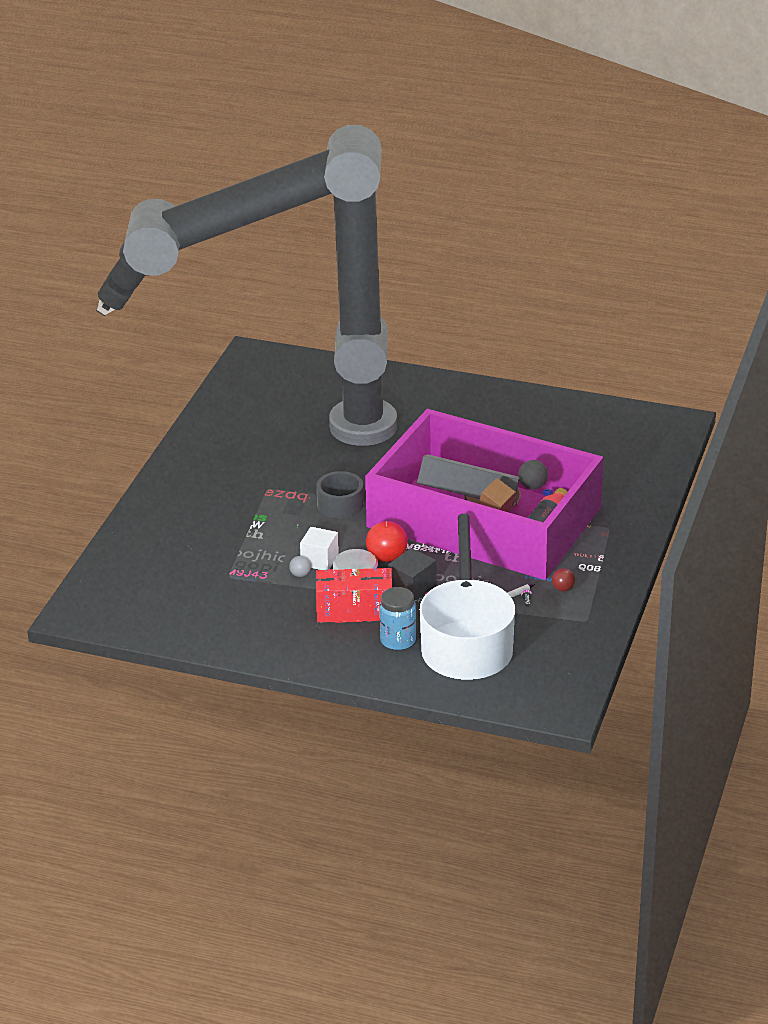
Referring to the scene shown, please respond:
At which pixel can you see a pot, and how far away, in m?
(467, 621), 4.371 m

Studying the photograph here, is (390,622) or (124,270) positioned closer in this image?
(390,622)

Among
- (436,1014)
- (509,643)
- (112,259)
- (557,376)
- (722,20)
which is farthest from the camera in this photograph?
(722,20)

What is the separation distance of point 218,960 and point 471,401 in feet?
4.111

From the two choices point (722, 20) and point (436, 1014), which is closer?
point (436, 1014)

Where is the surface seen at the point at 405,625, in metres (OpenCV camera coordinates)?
(0.038, 0.203, 4.277)

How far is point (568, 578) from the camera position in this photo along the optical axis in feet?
14.496

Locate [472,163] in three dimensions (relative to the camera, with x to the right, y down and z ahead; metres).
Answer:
(0.277, -1.089, 7.465)

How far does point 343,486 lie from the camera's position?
4701 mm

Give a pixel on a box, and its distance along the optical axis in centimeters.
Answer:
(414, 572), 440.2 centimeters

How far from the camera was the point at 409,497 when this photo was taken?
14.847 ft

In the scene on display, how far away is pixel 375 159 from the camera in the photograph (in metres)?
4.493

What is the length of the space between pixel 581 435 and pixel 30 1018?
159.1 centimetres

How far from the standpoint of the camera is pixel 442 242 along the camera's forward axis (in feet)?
23.177

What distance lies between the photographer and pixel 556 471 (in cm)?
464.6

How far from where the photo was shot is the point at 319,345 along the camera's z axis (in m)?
6.609

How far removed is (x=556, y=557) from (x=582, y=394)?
60.0 centimetres

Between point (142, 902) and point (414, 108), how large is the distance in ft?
11.943

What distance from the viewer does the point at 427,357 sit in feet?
21.487
